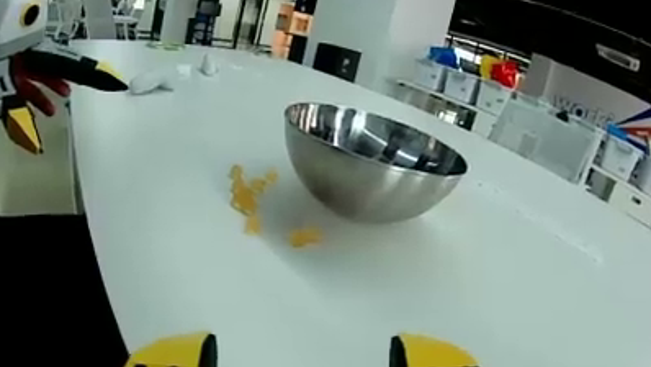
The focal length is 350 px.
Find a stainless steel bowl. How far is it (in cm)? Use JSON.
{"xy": [375, 169], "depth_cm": 27.5}
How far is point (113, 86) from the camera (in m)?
0.356
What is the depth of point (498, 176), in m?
0.682
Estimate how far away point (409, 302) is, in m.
0.255
